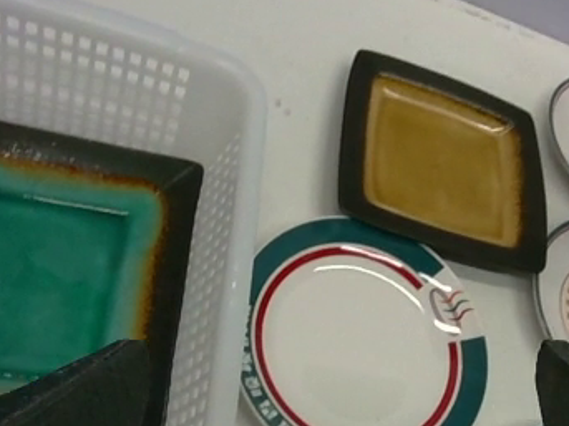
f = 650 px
1. 100 cm: is the surface at 530,106 farther than that from the camera?
nope
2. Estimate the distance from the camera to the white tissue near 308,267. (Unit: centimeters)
This photo doesn't show any white tissue.
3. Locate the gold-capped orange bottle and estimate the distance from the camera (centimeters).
No gold-capped orange bottle in view, so I can't say.
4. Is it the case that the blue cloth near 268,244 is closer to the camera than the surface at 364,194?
I can't tell, because I don't see any blue cloth.
